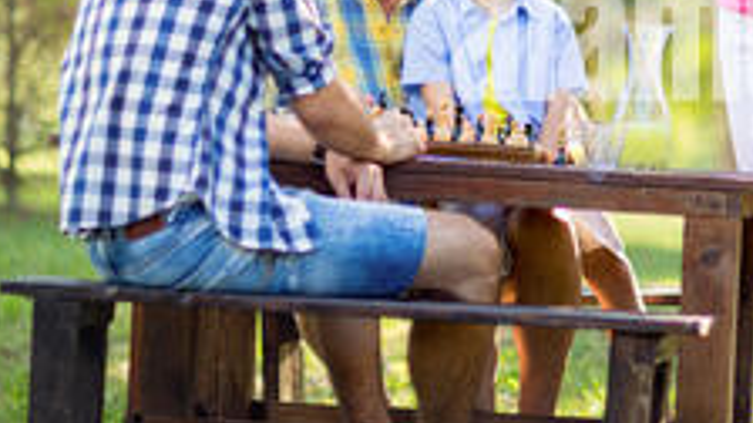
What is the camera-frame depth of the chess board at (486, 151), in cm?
418.8
